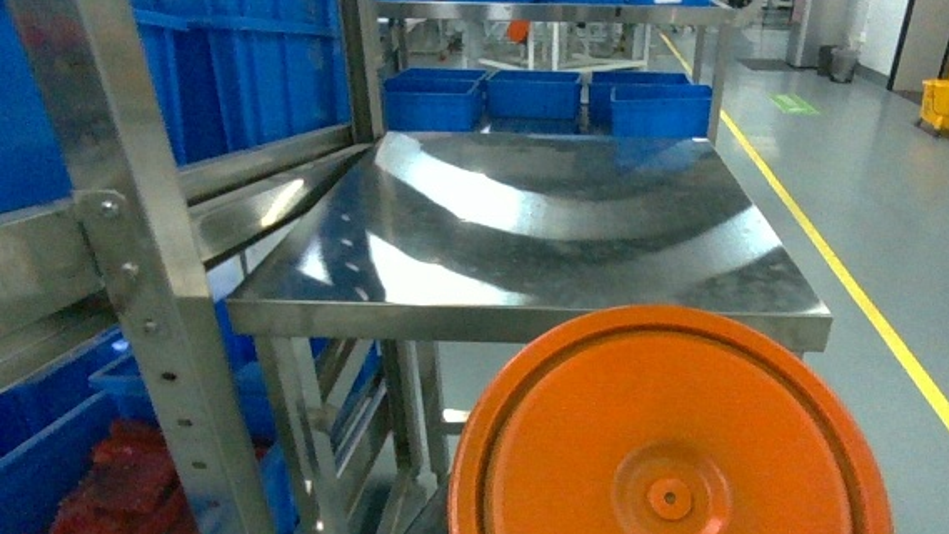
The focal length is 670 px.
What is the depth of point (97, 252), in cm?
48.8
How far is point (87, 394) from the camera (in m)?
1.170
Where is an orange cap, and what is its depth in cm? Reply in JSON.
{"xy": [669, 509], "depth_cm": 7.0}
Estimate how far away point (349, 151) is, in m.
1.021
